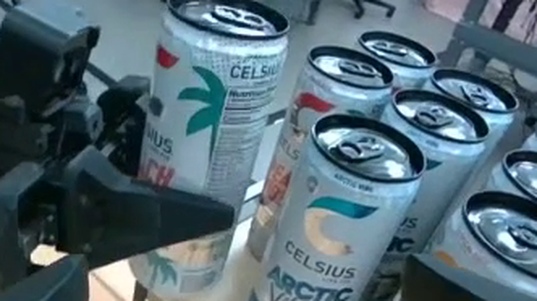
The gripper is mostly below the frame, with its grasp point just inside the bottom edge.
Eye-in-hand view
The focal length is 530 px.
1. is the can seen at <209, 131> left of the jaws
Yes
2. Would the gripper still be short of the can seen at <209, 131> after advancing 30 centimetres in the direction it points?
No
